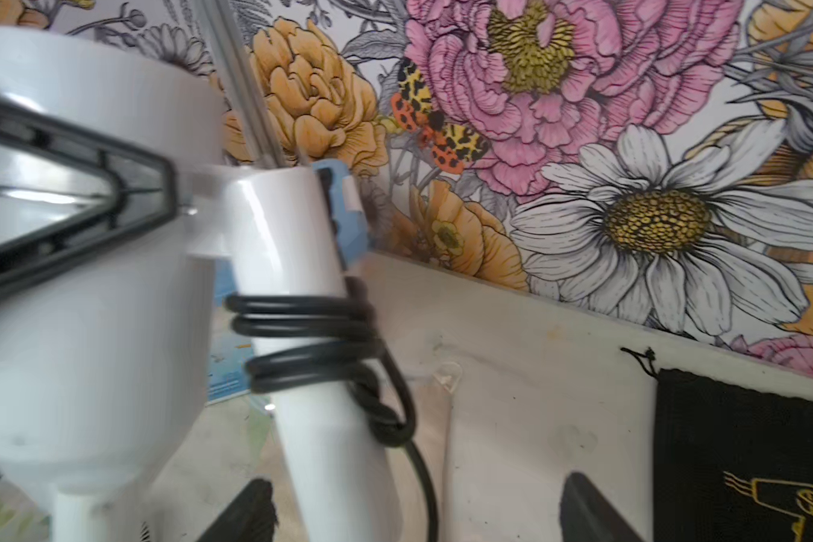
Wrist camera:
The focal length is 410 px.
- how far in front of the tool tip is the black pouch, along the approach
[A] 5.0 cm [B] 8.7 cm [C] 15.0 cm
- [C]
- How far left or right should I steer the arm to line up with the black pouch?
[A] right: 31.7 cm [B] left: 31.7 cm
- [A]
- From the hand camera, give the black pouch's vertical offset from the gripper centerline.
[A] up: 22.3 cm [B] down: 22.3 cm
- [B]
